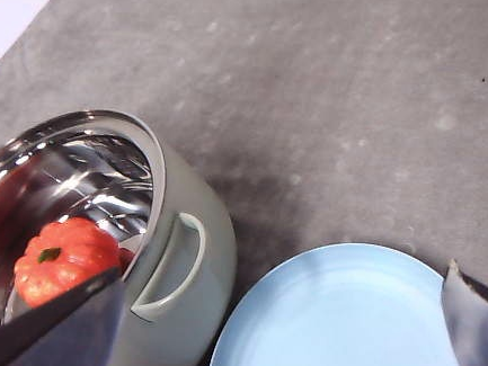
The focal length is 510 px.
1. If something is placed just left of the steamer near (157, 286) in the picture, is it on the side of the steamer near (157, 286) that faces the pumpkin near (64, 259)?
Yes.
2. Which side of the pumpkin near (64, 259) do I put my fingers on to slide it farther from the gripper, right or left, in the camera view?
Right.
